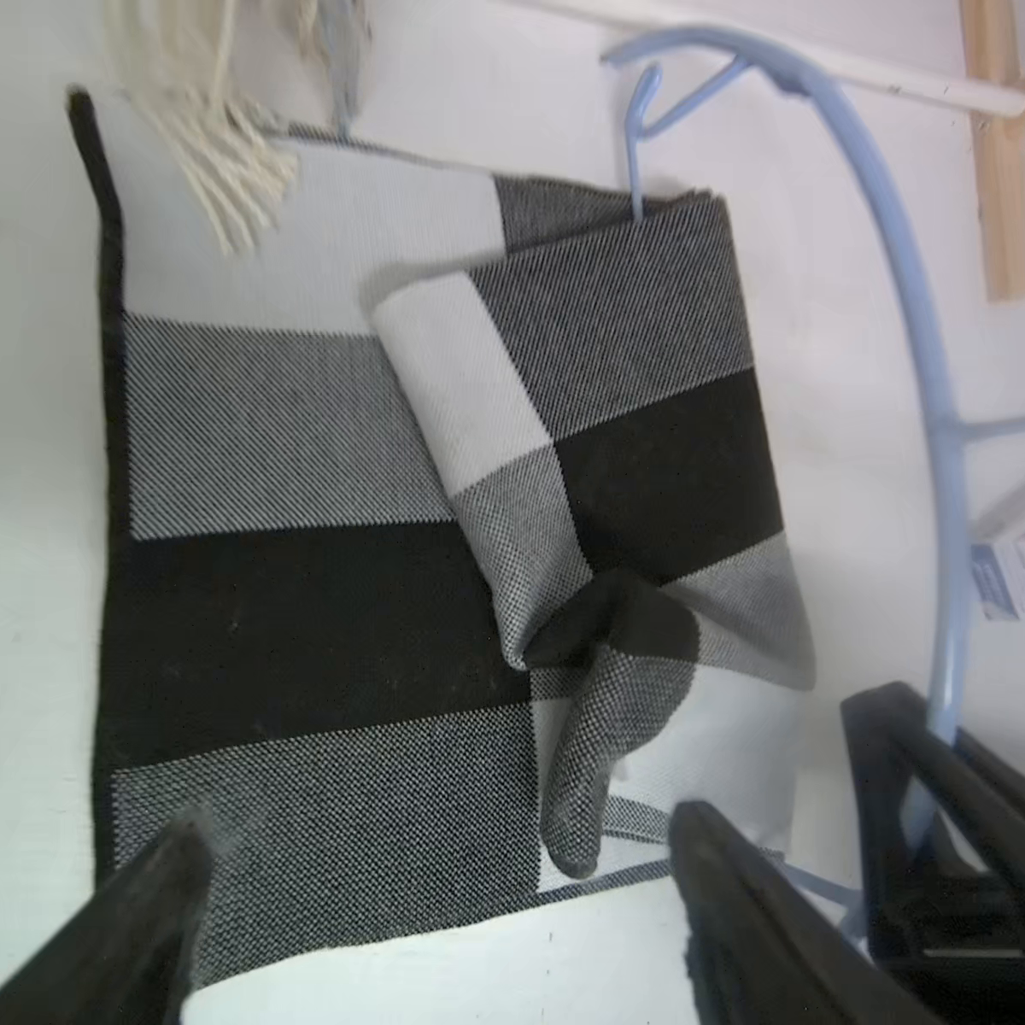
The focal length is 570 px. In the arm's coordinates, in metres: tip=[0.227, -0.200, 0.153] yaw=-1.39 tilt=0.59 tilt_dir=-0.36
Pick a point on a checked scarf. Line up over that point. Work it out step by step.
Checked scarf: pixel (311, 566)
Going straight down, the gripper lands at: (335, 656)
Offset right in the image ≈ -0.009 m
Offset up in the image ≈ 0.032 m
Image right, in the arm's axes = (cos(yaw), sin(yaw)) = (cos(-1.39), sin(-1.39)) = (0.180, -0.984)
Image up, in the arm's axes = (-sin(yaw), cos(yaw)) = (0.984, 0.180)
Move = offset right × image right + offset up × image up = -0.009 × (0.180, -0.984) + 0.032 × (0.984, 0.180) = (0.030, 0.015) m
Target = tip + move = (0.227, -0.200) + (0.030, 0.015) = (0.257, -0.185) m
Length of the move = √(0.030² + 0.015²) = 0.034 m
Lined up before moving (within 0.02 m)? 0.034 ≥ 0.02, so no
